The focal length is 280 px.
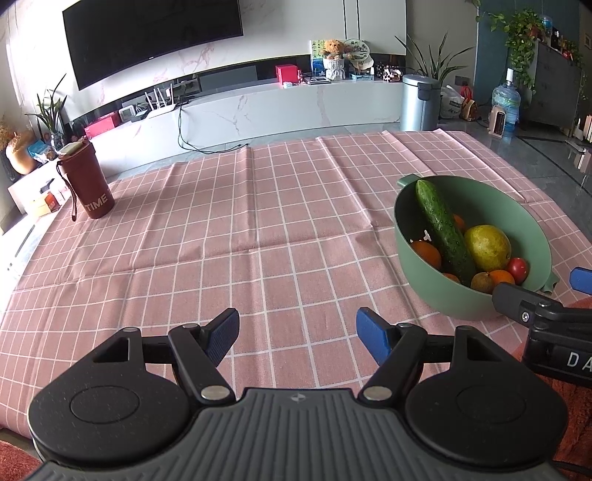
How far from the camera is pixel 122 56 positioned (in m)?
1.203

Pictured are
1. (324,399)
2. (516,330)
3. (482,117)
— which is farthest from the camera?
(482,117)

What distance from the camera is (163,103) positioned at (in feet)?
5.145

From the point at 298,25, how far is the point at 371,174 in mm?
1655

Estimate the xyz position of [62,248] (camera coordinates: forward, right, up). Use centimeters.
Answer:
(42.2, -49.1, -0.2)

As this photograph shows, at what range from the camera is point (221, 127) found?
1.615 metres

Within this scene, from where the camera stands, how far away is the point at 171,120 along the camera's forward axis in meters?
1.493

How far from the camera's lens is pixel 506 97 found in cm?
157.4

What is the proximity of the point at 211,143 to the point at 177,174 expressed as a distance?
1.260m

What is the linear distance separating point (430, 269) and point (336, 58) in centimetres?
184.6

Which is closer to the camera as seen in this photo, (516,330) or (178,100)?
(516,330)

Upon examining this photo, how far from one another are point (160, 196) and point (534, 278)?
62.7cm

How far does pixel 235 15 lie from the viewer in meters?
1.225

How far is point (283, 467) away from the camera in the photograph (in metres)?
0.038

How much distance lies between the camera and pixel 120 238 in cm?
41.8

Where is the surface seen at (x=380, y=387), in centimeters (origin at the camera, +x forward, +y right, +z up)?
(6.2, 2.1, -3.6)

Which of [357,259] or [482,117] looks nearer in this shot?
[357,259]

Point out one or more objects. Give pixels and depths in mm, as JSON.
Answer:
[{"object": "yellow-green pear", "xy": [487, 248], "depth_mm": 261}, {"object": "green bowl", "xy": [533, 229], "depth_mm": 249}, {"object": "dark red tumbler marked TIME", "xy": [87, 181], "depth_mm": 424}, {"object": "long cucumber", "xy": [442, 226], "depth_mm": 282}, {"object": "tablecloth", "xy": [241, 229], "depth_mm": 398}, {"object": "red tomato", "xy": [518, 268], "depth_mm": 243}]
